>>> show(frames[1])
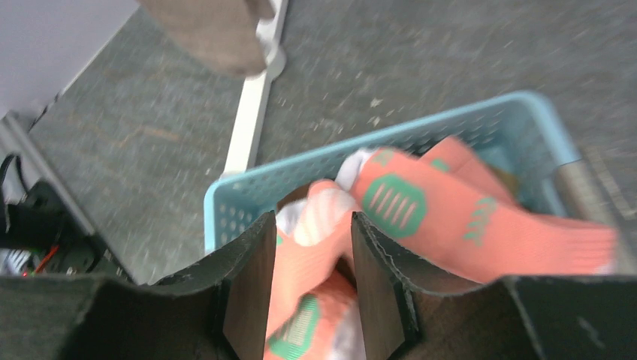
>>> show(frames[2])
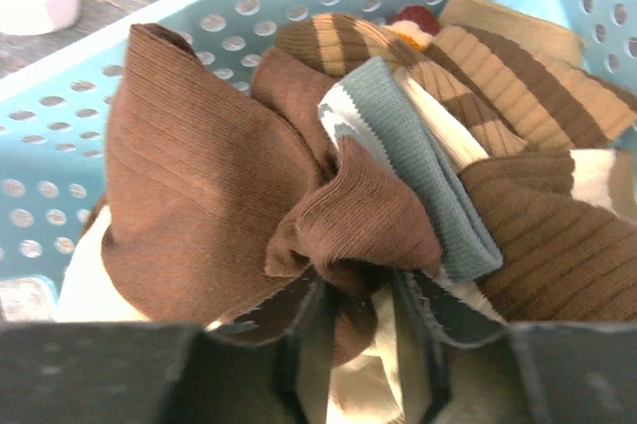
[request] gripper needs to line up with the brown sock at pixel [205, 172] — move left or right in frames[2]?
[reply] left
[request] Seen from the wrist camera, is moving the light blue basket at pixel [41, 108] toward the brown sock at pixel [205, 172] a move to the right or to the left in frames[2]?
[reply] right
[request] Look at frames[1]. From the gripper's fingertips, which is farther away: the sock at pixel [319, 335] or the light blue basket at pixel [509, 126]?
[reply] light blue basket
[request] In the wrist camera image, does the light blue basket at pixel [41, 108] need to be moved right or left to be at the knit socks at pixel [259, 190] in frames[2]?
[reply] right
